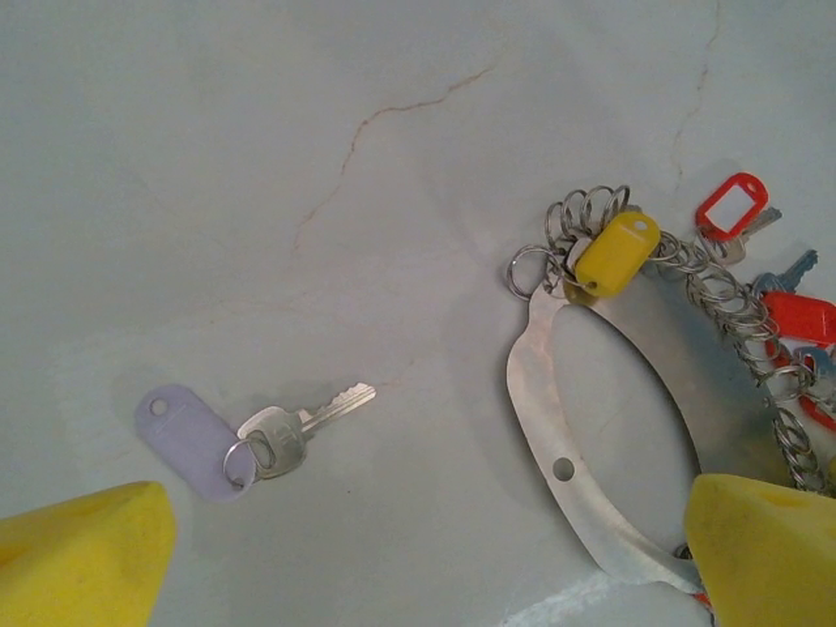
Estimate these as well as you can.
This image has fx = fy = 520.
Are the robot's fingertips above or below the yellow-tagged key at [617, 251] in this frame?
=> below
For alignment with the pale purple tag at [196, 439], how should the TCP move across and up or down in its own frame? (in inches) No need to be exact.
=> 3 inches to the left / 2 inches down
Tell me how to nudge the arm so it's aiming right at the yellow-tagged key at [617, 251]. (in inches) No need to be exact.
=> 3 inches to the right / 0 inches up
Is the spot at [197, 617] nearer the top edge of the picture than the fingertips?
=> no
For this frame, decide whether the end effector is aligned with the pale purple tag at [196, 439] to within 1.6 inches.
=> no
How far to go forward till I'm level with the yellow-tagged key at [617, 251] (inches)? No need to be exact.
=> 5 inches
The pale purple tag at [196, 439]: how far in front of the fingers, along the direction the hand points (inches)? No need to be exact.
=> 3 inches
